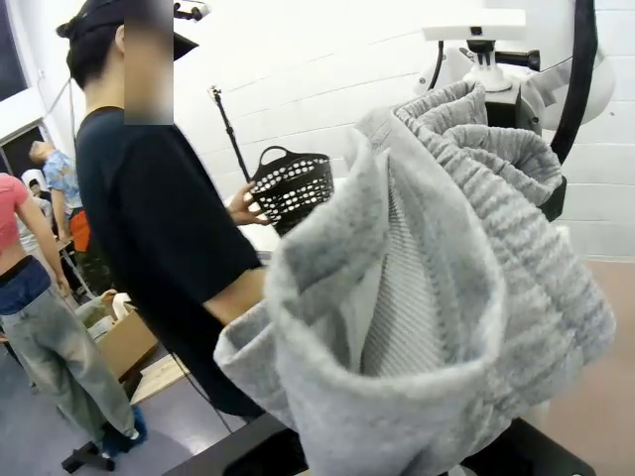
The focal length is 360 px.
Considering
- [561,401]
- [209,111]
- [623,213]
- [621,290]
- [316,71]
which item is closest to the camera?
[561,401]

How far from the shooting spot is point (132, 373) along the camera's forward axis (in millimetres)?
2007

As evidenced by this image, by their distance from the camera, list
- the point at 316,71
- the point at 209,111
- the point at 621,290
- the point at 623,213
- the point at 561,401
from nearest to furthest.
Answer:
the point at 561,401, the point at 621,290, the point at 623,213, the point at 316,71, the point at 209,111

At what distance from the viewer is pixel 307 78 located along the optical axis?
1717 millimetres

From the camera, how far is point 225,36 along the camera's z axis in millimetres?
1788

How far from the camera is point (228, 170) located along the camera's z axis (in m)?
2.43

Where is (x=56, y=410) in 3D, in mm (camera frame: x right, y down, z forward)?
(-1843, 1179, 1857)

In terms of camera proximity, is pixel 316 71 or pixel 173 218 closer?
pixel 173 218

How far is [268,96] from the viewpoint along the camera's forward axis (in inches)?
75.09

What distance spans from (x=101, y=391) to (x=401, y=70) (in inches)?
82.38

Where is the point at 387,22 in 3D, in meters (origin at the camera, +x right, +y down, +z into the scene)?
(0.306, -0.962, 1.345)

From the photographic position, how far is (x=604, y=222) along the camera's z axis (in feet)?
4.25

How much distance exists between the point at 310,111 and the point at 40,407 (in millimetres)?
2805

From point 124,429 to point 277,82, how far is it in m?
2.06

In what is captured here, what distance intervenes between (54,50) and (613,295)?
14.304ft

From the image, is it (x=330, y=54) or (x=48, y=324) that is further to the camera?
(x=330, y=54)

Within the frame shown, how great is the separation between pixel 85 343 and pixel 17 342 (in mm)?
356

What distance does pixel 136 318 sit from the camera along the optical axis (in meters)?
2.13

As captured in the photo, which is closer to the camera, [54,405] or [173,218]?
[173,218]

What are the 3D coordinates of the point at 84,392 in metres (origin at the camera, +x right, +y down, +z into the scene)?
(-1.225, 0.787, 1.503)

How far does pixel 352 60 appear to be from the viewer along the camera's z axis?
1539mm

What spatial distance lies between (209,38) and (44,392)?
2188mm

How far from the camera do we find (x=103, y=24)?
431 mm
